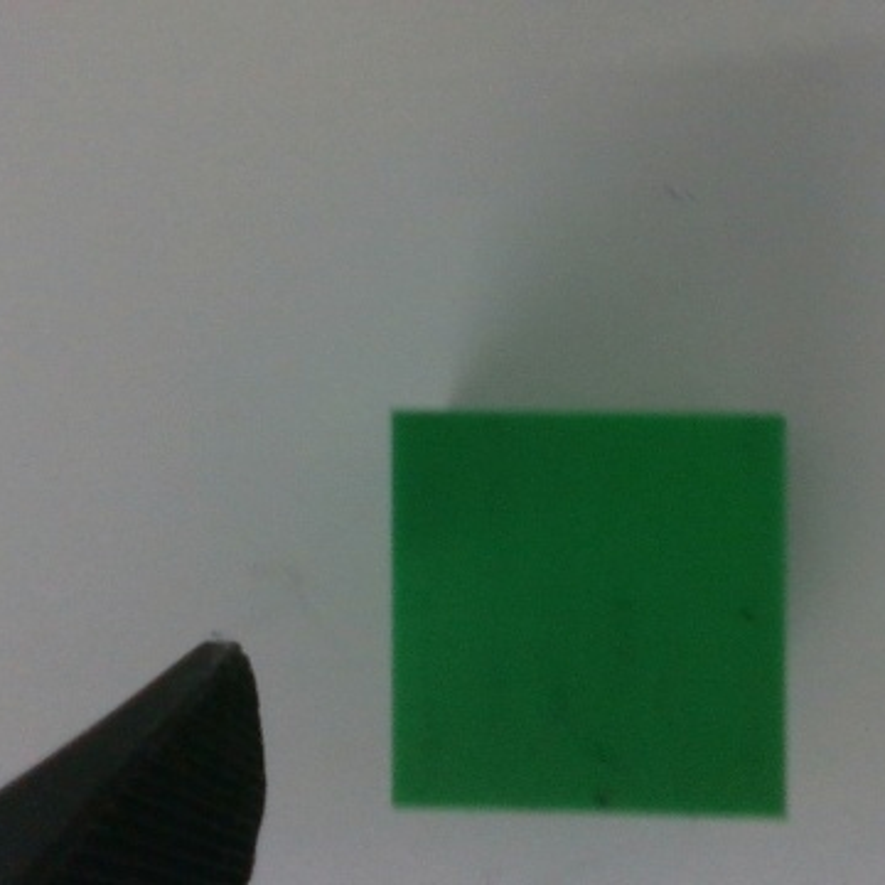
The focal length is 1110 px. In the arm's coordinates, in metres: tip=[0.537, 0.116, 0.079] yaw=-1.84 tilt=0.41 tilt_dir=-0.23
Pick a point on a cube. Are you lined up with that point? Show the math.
Cube: pixel (586, 610)
Where the gripper would land: (580, 723)
Error right in the picture ≈ 0.002 m
Error up in the picture ≈ 0.013 m
Picture right, in the arm's axes = (cos(yaw), sin(yaw)) = (cos(-1.84), sin(-1.84)) = (-0.266, -0.964)
Picture up, in the arm's axes = (-sin(yaw), cos(yaw)) = (0.964, -0.266)
Move = error right * picture right + error up * picture up = 0.002 * (-0.266, -0.964) + 0.013 * (0.964, -0.266) = (0.012, -0.005) m
Target = tip + move = (0.537, 0.116) + (0.012, -0.005) = (0.549, 0.111) m
Length of the move = sqrt(0.012^2 + (-0.005)^2) = 0.013 m
Lined up (within 0.02 m)? 0.013 < 0.02, so yes
